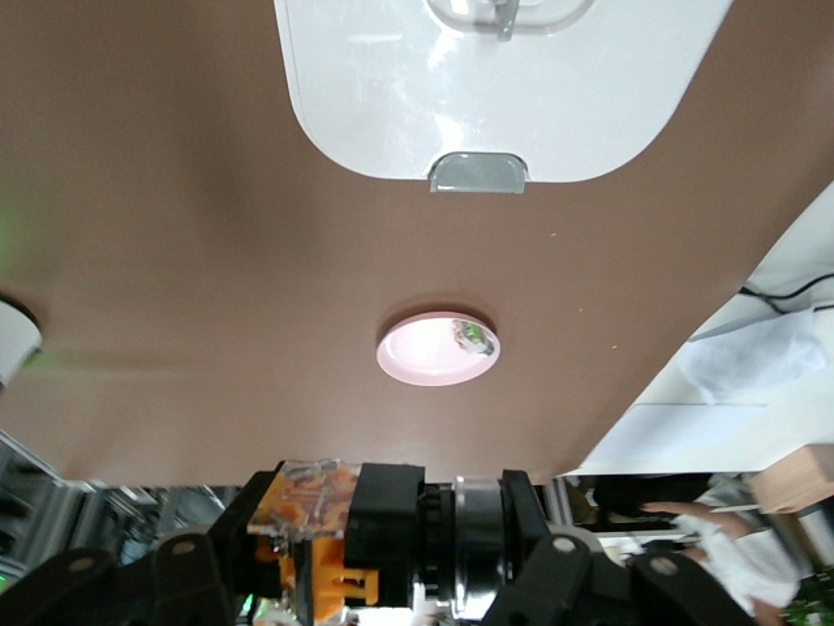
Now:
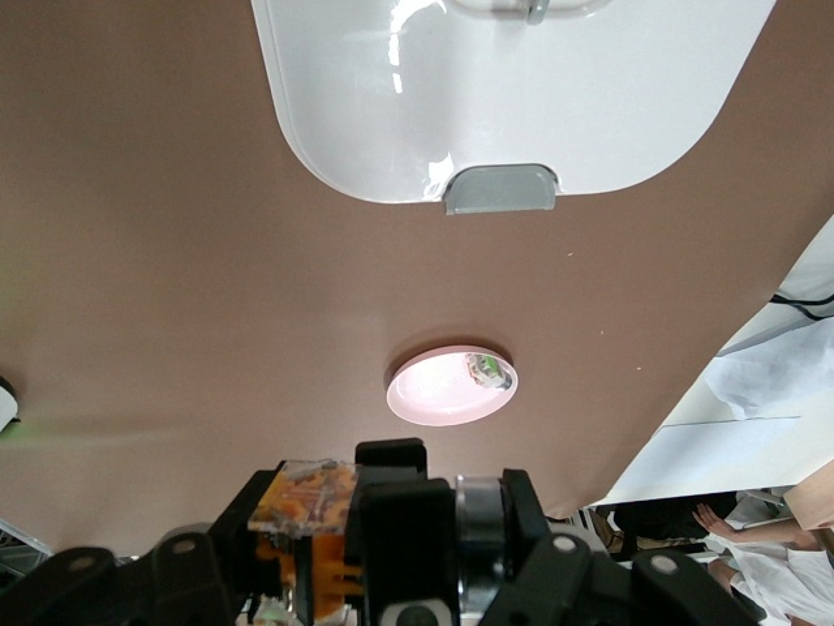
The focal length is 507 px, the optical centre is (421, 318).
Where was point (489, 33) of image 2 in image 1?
[471, 42]
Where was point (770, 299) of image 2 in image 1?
[738, 291]
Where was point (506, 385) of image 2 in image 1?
[488, 352]
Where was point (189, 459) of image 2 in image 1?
[191, 399]
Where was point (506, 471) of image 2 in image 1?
on the gripper
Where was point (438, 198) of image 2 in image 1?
[424, 177]
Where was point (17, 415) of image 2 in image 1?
[40, 346]
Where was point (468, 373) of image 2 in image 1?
[453, 338]
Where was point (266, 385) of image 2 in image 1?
[267, 335]
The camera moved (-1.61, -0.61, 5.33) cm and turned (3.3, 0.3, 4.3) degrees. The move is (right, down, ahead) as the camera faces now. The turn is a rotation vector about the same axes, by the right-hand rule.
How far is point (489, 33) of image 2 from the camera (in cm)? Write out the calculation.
Match in image 1: (471, 42)
Lens distortion: small
With the camera's turn undone = (471, 42) rotated by (-3.3, -0.3, -4.3) degrees = (448, 76)
Shift in y = 76 − 33 = 43 px
Pixels from centre = 76 − 318 = -242 px
Depth = (focal length × move down − pixels from centre × move ahead) / shift = (507 × (-0.61) − (-242) × 5.33) / 43 = (-309.27 − (-1289.86)) / 43 = 980.59 / 43 = 22.8 cm
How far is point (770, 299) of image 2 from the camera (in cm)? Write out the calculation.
Match in image 1: (738, 291)
Lens distortion: small
With the camera's turn undone = (738, 291) rotated by (-3.3, -0.3, -4.3) degrees = (732, 297)
Shift in x = 732 − 770 = -38 px
Pixels from centre = 732 − 421 = 311 px
Depth = (focal length × move right − pixels from centre × move ahead) / shift = (507 × (-1.61) − 311 × 5.33) / (-38) = (-816.27 − 1657.63) / (-38) = -2473.9 / (-38) = 65.1 cm
